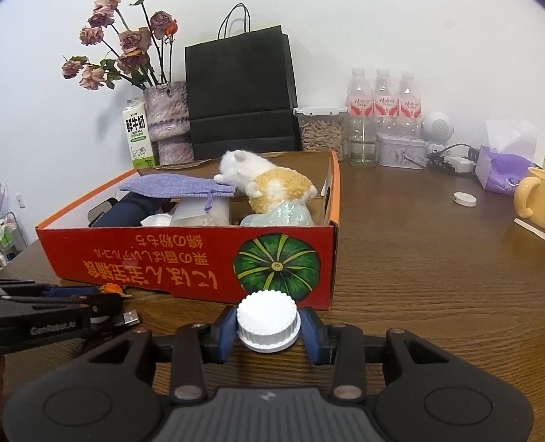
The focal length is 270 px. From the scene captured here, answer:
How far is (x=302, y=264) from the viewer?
6.80 inches

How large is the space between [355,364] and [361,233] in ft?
0.789

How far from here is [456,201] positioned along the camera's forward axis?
13.90 inches

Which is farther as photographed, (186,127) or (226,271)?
(186,127)

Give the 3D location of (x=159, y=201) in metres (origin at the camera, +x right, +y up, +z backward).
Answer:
(-0.139, 0.026, -0.316)

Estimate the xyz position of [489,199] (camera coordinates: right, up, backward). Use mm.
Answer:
(377, 49, -360)

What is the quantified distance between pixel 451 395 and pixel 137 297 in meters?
0.246

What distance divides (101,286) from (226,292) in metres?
0.131

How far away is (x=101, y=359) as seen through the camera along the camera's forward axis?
63 mm

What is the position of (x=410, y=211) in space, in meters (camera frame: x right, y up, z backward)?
(0.186, 0.016, -0.333)

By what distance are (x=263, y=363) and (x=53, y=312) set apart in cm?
13.2

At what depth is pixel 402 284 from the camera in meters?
0.208

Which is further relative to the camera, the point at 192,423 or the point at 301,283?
the point at 301,283

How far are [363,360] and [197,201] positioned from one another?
0.862 feet

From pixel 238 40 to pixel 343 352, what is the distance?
64.6 centimetres

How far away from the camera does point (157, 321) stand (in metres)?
0.192

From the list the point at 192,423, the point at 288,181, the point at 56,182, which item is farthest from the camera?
the point at 56,182

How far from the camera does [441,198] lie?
1.214 feet

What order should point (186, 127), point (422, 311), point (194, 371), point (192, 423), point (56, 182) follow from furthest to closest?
point (56, 182) > point (186, 127) > point (422, 311) > point (194, 371) > point (192, 423)

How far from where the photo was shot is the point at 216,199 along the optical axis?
0.964ft

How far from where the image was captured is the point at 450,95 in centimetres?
53.8

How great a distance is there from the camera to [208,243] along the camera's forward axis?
0.179 metres

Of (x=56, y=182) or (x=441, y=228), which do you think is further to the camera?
(x=56, y=182)
